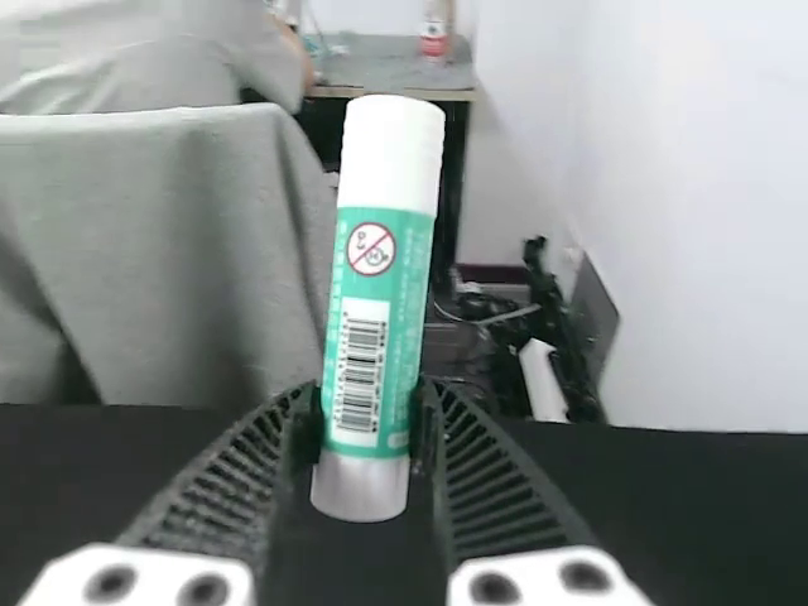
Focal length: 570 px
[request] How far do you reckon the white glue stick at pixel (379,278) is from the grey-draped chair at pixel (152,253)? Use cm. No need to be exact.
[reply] Somewhere around 50 cm.
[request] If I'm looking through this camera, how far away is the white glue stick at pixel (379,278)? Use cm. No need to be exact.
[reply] 13 cm from the camera.
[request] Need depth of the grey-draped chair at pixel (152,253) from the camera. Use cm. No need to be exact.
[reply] I'd say 57 cm.
